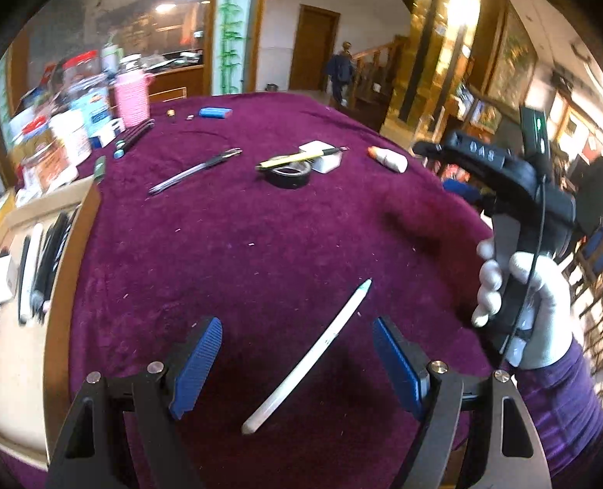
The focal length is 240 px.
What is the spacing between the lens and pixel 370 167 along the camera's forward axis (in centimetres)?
35.3

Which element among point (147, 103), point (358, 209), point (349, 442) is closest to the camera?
point (349, 442)

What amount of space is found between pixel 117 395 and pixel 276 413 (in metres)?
0.09

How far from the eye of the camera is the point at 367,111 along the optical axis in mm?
2806

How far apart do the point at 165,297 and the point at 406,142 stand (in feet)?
7.44

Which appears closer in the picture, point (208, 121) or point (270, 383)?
point (270, 383)

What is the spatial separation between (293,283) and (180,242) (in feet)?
0.36

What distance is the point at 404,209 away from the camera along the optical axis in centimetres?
28.1

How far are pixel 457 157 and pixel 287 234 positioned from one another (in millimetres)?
171

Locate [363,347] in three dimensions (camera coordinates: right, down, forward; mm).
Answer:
(44, 72, 152)

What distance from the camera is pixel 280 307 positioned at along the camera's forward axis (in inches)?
6.63

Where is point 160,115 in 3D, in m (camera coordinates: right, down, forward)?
(-0.360, -0.337, 0.466)

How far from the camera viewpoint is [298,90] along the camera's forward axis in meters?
4.14

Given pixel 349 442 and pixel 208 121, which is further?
pixel 208 121

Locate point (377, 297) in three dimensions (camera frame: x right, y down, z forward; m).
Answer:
(0.062, 0.043, 0.184)

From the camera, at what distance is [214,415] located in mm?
108

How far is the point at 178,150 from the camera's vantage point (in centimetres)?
32.6

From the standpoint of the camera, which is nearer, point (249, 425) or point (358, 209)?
point (249, 425)

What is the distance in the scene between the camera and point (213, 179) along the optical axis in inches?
10.77

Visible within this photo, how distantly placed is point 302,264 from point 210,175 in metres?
0.18

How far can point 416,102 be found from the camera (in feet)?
5.46

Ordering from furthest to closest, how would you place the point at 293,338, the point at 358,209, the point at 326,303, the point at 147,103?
the point at 147,103
the point at 358,209
the point at 326,303
the point at 293,338

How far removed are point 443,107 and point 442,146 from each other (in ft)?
7.23
